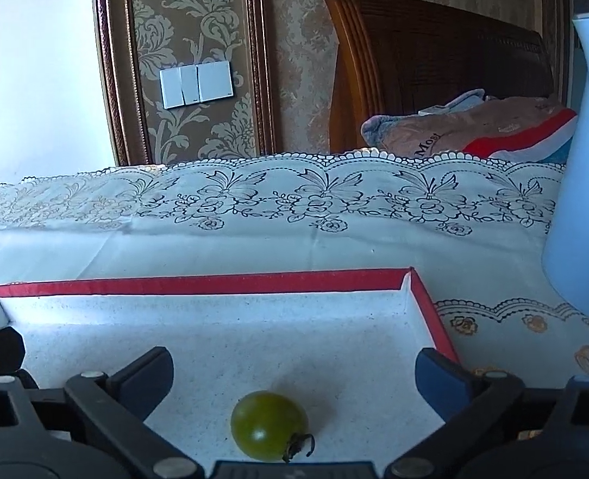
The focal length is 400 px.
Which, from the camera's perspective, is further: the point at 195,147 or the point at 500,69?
the point at 500,69

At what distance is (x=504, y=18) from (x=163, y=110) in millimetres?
1845

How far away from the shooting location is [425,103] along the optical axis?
48.62 inches

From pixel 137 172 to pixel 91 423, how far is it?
0.558 metres

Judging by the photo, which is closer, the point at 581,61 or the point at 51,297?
the point at 51,297

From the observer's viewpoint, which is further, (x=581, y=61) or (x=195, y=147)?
(x=581, y=61)

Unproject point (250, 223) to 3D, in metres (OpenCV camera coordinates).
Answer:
(-0.043, -0.016, 0.398)

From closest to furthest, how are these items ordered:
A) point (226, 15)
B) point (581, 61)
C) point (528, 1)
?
point (226, 15) < point (528, 1) < point (581, 61)

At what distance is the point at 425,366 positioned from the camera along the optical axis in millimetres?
119

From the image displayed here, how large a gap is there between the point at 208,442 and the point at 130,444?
0.136m

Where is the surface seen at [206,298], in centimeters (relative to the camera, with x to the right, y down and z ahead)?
(-5.6, 3.7, 25.2)

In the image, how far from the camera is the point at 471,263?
309mm

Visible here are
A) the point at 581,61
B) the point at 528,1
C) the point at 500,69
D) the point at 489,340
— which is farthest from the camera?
the point at 581,61

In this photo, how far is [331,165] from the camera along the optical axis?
1.702 ft

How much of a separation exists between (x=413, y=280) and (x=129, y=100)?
29.44 inches

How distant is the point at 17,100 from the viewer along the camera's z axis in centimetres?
67.5

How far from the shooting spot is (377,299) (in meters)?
0.251

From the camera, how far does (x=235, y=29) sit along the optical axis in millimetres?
866

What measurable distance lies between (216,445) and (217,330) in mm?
85

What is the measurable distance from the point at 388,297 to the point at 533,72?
2214mm

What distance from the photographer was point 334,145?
1.193m

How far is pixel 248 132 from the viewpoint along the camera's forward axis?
3.236 ft

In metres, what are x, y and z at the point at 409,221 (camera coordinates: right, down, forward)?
(0.110, -0.018, 0.380)
